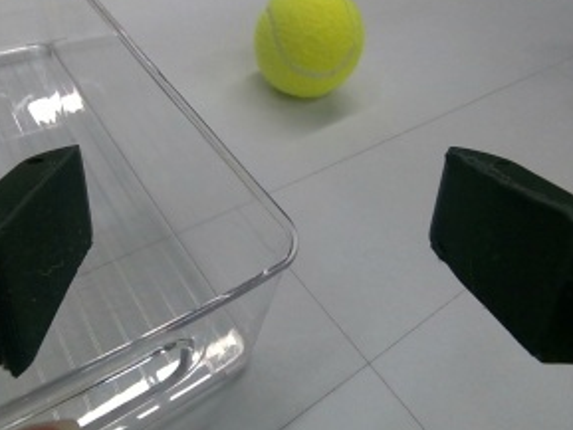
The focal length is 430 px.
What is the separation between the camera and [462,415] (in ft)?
0.557

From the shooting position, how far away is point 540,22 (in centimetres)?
43.2

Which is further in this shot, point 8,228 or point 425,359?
point 425,359

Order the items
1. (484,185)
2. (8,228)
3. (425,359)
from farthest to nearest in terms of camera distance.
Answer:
(425,359)
(484,185)
(8,228)

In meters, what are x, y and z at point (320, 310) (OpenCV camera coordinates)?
(0.014, 0.040, 0.185)

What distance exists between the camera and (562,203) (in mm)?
77

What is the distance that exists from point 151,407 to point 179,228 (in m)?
0.079

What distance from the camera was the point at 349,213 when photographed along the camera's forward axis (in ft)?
0.740

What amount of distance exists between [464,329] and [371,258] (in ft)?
0.158

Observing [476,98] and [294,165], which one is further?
[476,98]

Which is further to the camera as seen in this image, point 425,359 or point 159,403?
point 425,359

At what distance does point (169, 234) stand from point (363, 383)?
102 mm

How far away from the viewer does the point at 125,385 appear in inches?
5.78

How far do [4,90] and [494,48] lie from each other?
0.376 metres

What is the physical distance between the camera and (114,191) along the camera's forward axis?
202 mm

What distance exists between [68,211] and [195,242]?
4.28 inches

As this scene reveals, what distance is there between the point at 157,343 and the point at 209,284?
8.6 cm

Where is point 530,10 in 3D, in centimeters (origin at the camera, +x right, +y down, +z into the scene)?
(23.7, -20.1, 44.8)

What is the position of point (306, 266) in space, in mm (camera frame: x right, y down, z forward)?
(8, 23, 198)

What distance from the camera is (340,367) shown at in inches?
6.71

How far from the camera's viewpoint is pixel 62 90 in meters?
0.245

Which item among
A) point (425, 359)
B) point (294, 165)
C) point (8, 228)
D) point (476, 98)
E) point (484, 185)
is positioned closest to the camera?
point (8, 228)

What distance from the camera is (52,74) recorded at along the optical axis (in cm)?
25.3
